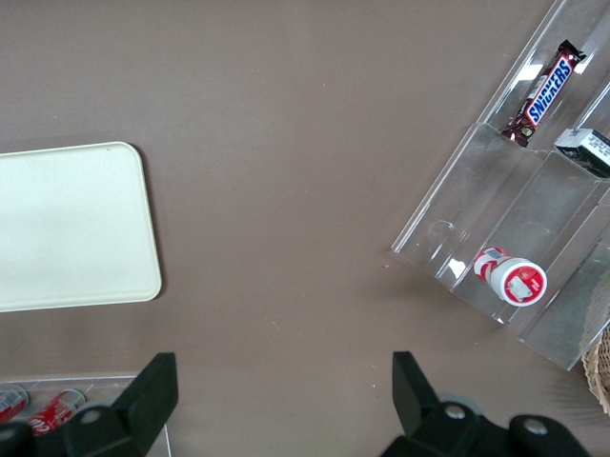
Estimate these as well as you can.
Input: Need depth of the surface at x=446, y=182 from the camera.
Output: 56.9 centimetres.
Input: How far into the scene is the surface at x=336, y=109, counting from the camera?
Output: It's 56.4 centimetres away.
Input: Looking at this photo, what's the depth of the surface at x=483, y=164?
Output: 56.0 centimetres.
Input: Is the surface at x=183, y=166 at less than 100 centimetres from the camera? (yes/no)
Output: Yes.
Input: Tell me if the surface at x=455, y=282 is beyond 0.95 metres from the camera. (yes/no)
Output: No.
